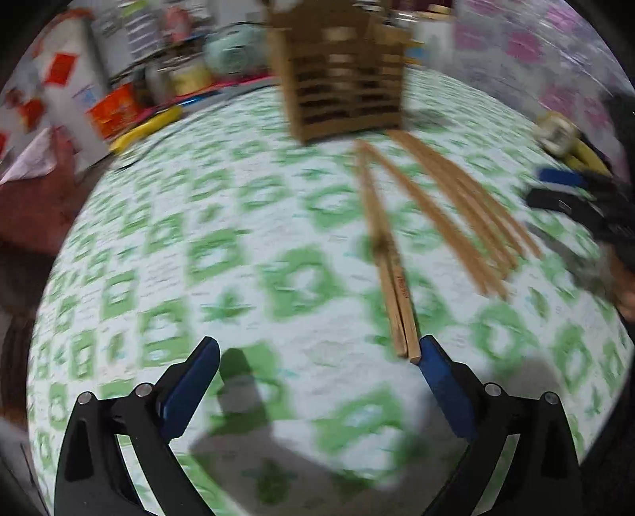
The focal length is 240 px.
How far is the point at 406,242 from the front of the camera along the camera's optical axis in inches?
5.97

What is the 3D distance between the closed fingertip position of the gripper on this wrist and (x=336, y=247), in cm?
5.5

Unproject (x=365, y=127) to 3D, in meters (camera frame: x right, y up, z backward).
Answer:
(0.054, 0.166, -0.246)

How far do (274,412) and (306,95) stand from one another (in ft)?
0.846

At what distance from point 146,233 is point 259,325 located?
15.5cm

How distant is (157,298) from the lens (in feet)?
0.459

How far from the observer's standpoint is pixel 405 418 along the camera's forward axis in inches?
3.58

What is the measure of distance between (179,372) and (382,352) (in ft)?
0.300

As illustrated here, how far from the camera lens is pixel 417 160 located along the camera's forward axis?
20.7 centimetres

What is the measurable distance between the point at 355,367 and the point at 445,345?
48 millimetres

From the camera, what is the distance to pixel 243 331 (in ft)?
0.405

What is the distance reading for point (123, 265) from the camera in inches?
6.43

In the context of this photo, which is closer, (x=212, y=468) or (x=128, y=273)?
(x=212, y=468)

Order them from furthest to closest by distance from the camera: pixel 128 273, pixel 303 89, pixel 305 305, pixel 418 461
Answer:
1. pixel 303 89
2. pixel 128 273
3. pixel 305 305
4. pixel 418 461

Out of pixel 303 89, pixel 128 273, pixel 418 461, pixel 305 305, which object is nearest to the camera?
pixel 418 461

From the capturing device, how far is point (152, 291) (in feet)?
0.472

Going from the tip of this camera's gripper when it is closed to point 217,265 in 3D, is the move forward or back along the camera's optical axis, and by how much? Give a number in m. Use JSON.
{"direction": "forward", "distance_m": 0.021}

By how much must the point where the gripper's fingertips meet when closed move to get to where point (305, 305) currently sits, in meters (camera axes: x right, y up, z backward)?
(-0.007, 0.016, 0.000)

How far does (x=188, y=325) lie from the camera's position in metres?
0.127

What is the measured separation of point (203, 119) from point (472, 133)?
0.467 m

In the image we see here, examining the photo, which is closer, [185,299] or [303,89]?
[185,299]

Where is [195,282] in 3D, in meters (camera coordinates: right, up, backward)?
(-0.081, -0.008, -0.145)

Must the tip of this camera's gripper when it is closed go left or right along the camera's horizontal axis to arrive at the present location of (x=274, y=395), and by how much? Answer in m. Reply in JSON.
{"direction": "left", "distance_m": 0.020}

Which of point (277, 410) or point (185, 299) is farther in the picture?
point (185, 299)

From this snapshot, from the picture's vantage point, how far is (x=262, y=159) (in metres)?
0.229

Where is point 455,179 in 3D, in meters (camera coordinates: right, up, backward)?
(0.125, 0.083, -0.188)

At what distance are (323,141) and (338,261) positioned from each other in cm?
16.9
